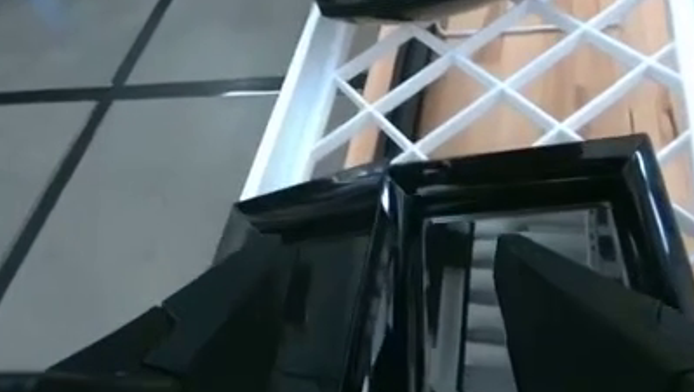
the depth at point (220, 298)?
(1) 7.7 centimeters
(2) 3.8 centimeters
1
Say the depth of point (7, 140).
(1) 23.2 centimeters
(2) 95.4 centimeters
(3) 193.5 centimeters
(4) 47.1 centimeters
3
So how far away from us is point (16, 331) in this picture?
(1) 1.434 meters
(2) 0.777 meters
1
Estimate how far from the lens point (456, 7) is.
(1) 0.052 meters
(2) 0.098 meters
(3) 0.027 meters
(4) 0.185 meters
4
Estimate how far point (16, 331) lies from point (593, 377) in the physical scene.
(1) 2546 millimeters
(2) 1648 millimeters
2
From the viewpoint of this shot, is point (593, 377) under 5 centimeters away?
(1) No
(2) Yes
1
